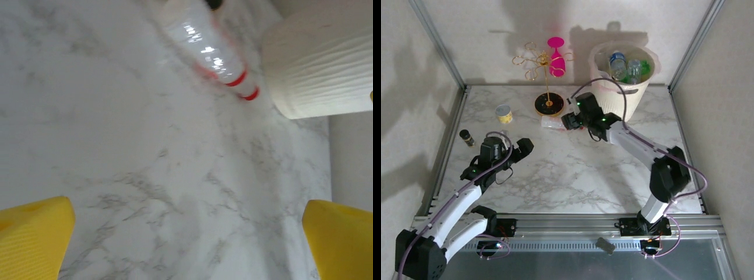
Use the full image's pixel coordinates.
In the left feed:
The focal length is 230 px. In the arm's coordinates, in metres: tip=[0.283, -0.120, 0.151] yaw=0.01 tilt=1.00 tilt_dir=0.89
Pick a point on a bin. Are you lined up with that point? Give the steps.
Bin: at (320, 64)
Spot straight below the gripper: (72, 194)
Error right in the image ≈ 0.341 m
Error up in the image ≈ 0.211 m
Image right, in the arm's axes = (cos(yaw), sin(yaw)) = (cos(0.01), sin(0.01)) = (1.000, 0.010)
Image up, in the arm's axes = (-sin(yaw), cos(yaw)) = (-0.010, 1.000)
Move = error right × image right + error up × image up = 0.341 × (1.000, 0.010) + 0.211 × (-0.010, 1.000) = (0.339, 0.214) m
Goal = tip + move = (0.283, -0.120) + (0.339, 0.214) = (0.622, 0.094) m
Distance to move = √(0.339² + 0.214²) = 0.401 m
Lined up (within 0.02 m)? 0.401 ≥ 0.02, so no
